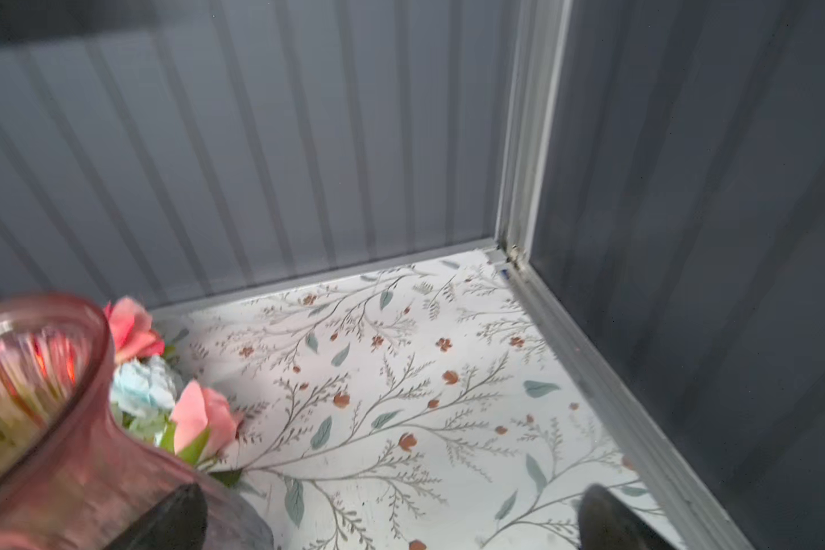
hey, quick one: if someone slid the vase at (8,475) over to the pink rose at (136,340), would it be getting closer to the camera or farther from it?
Farther.
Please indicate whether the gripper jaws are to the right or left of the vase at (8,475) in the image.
Right.
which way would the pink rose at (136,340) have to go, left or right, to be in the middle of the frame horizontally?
Right.
